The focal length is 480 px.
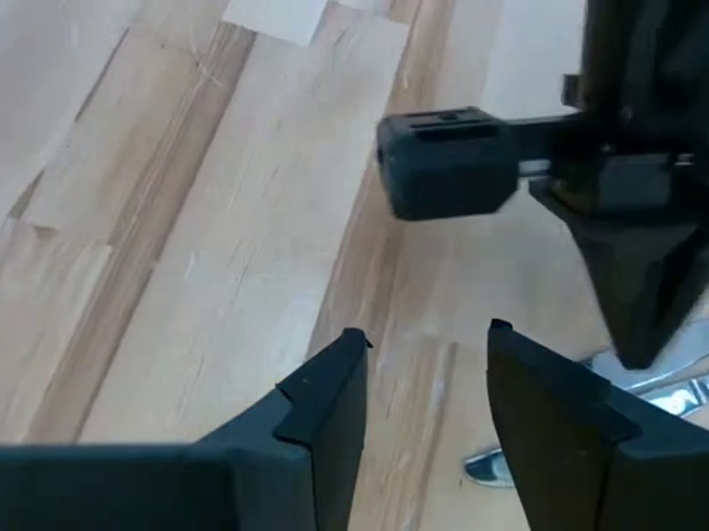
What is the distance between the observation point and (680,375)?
0.674 feet

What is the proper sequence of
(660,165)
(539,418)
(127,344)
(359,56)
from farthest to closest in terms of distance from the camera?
(359,56)
(127,344)
(660,165)
(539,418)

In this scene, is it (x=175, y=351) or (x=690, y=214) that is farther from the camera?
(x=175, y=351)

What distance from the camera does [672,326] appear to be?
0.508 ft

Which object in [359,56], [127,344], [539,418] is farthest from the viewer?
[359,56]

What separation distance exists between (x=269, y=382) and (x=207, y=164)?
100 millimetres

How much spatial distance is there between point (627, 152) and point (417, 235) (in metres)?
0.101

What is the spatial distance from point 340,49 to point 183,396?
17.7 centimetres

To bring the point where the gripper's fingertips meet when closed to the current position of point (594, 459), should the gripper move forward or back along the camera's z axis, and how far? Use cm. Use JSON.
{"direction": "back", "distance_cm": 4.9}

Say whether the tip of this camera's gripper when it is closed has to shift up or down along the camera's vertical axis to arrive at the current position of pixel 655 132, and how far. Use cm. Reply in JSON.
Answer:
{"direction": "up", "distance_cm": 5.6}

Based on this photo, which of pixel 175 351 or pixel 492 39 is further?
pixel 492 39

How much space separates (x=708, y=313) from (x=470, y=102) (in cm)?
15.5

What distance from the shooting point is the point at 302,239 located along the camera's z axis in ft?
0.695

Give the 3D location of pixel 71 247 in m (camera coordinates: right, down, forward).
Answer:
(-0.116, -0.007, 0.204)

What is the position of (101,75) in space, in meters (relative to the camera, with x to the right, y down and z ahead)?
(-0.114, -0.086, 0.225)

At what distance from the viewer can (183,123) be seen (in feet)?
0.728

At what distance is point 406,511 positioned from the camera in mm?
186

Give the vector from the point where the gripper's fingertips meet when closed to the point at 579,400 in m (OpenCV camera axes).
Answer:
(0.015, -0.001, -0.041)

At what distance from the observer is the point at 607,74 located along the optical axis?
4.85 inches

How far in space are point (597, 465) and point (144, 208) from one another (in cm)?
20.0

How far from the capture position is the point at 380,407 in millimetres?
196

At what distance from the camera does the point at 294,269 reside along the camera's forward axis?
0.208 meters

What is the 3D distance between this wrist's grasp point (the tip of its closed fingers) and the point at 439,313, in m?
0.101

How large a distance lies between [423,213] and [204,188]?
120 mm

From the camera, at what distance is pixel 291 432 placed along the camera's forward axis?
6.1cm

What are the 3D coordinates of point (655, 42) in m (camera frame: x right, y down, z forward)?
(0.075, -0.056, 0.113)
